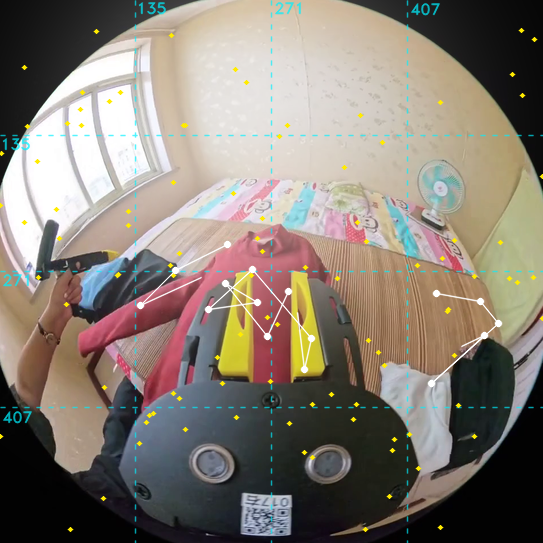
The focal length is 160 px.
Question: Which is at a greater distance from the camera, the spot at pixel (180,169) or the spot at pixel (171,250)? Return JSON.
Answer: {"estimate": "spot at pixel (180,169)"}

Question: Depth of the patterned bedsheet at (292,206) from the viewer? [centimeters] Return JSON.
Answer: {"estimate_cm": 92}

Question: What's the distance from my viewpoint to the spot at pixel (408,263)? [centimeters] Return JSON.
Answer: {"estimate_cm": 54}

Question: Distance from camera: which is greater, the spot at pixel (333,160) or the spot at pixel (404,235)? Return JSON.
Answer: {"estimate": "spot at pixel (333,160)"}

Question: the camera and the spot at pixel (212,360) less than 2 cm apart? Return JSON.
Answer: {"estimate": false}

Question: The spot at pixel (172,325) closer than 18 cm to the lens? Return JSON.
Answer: {"estimate": false}

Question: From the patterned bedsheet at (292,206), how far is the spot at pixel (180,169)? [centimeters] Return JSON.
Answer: {"estimate_cm": 138}

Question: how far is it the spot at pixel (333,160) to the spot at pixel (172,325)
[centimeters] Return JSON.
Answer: {"estimate_cm": 143}

